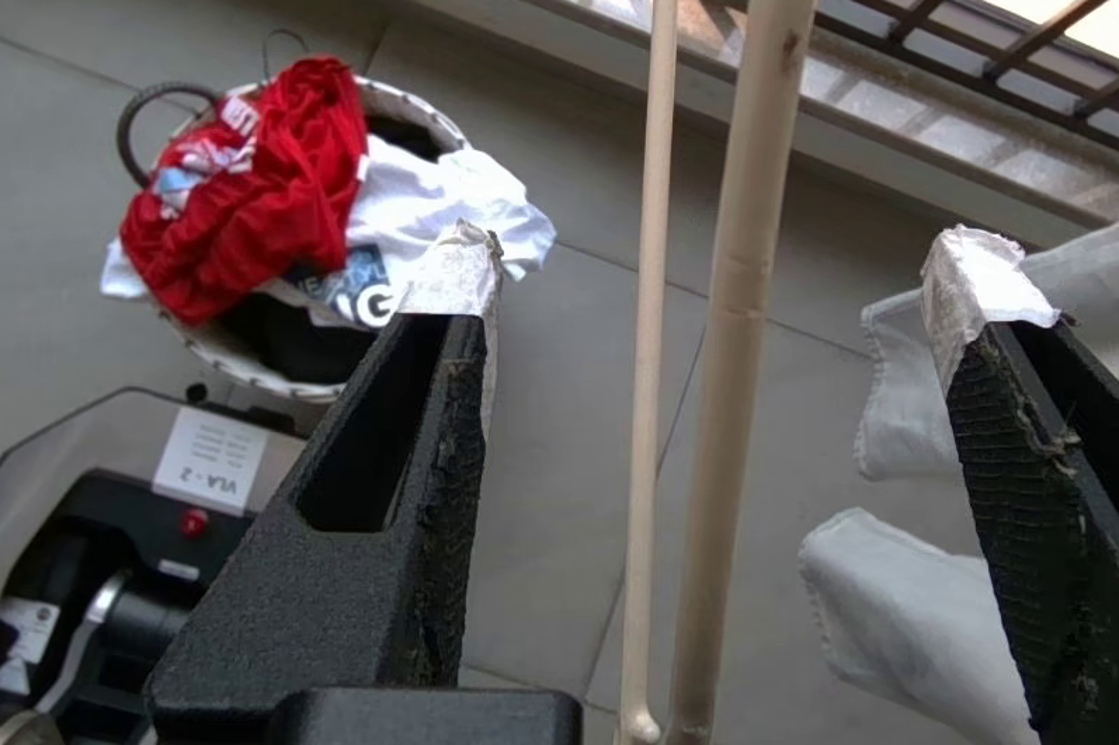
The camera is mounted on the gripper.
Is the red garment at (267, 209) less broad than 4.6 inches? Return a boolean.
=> false
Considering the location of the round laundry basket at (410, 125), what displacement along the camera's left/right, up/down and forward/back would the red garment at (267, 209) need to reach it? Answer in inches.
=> right 3.7 inches / up 4.2 inches / forward 6.5 inches
